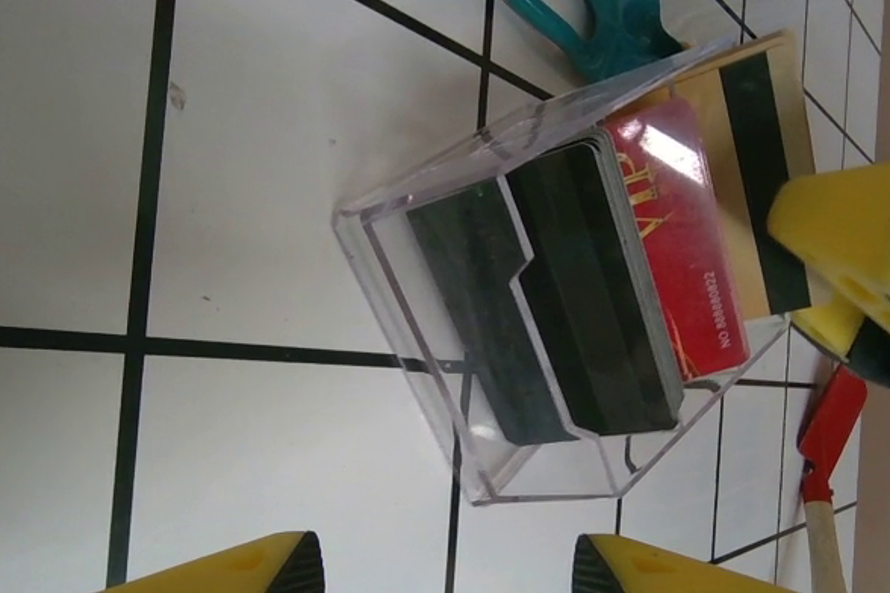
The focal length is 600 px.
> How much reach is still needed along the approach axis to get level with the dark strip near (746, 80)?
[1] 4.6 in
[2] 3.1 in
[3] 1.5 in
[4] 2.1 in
[1] 4.6 in
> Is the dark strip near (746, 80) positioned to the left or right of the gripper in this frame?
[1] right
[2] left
[1] right
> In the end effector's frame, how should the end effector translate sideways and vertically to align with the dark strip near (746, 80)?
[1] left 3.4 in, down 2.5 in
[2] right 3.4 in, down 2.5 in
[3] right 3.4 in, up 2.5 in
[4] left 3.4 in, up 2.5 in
[3] right 3.4 in, up 2.5 in
